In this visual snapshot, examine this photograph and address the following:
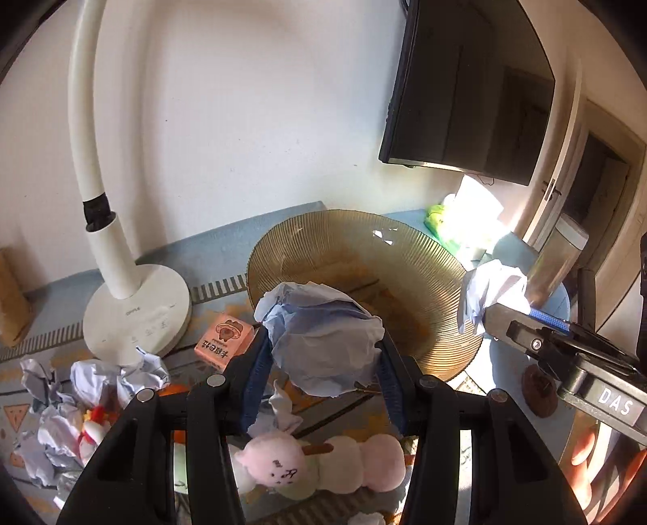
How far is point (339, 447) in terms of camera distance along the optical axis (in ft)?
0.55

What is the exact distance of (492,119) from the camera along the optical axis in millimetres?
365

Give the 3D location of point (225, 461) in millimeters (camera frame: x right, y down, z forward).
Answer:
(-24, 48, 45)

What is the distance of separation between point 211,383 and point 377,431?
200mm

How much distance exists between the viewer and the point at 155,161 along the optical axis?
0.786 ft

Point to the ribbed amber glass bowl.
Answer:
(409, 266)

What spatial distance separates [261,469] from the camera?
11.4cm

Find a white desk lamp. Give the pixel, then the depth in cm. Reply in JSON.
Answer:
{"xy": [135, 311], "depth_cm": 23.2}

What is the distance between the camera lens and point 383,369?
0.309 feet

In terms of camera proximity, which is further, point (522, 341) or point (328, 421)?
point (328, 421)

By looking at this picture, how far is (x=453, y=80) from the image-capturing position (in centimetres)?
25.9

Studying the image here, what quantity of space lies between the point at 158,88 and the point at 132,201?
0.15 meters

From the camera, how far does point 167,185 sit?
269 millimetres

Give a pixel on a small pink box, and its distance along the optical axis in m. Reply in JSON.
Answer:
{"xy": [225, 339], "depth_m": 0.234}

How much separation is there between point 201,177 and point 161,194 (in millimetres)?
60

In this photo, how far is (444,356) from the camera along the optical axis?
228 millimetres

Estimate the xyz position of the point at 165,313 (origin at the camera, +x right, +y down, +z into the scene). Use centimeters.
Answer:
(-17.8, 5.1, 24.2)

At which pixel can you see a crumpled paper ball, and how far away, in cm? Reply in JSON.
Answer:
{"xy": [323, 343], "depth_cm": 9.9}

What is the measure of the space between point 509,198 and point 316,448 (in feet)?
4.41

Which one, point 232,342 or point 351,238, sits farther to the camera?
point 351,238

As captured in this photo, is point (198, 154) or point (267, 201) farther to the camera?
point (267, 201)
